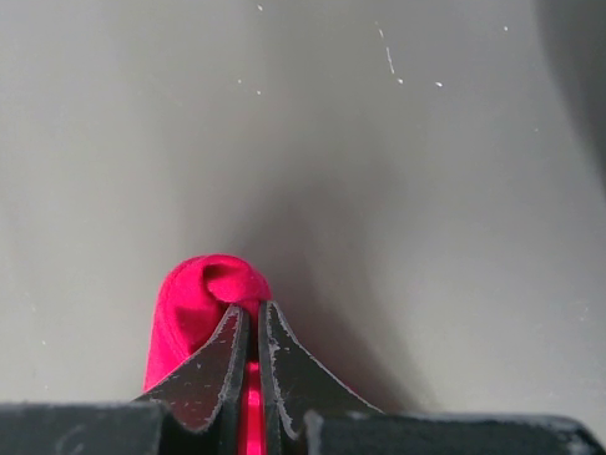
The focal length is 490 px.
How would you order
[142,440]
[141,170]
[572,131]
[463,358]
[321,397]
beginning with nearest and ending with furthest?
1. [142,440]
2. [321,397]
3. [572,131]
4. [463,358]
5. [141,170]

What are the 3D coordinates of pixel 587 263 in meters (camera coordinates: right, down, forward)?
(0.088, 0.011, 0.157)

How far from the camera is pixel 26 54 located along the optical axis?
0.21 meters

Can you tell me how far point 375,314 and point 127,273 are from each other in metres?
0.11

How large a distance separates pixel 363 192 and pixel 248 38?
2.71 inches

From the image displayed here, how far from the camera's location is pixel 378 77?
0.542ft

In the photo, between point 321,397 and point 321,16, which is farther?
point 321,16

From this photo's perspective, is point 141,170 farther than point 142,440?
Yes

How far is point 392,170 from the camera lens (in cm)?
17.0

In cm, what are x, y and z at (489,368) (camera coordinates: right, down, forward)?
(6.5, 4.9, 17.3)

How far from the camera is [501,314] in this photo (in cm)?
16.8

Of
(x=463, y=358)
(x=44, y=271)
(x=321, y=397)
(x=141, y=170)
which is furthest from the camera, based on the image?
(x=44, y=271)

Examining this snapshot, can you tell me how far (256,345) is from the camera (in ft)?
0.36

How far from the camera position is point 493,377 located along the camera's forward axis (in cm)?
17.3

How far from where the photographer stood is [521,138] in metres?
0.16

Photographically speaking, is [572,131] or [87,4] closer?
[572,131]

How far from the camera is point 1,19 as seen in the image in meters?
0.21

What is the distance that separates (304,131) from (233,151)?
29mm

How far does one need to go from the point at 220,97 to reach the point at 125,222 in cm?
7.1

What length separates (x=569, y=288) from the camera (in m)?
0.16

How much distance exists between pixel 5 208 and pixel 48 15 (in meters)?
0.10

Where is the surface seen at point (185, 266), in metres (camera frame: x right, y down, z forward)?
(-0.037, 0.012, 0.150)

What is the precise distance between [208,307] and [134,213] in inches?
3.24
